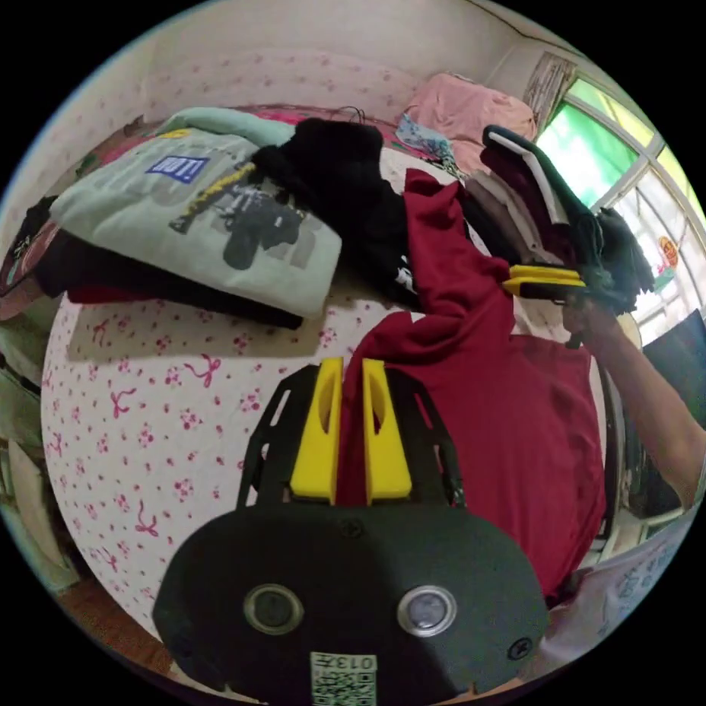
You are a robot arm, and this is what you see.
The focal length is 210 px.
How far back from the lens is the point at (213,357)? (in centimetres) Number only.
16.6
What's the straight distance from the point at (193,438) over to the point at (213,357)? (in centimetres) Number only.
7.2
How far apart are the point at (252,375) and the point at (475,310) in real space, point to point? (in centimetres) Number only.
25.8
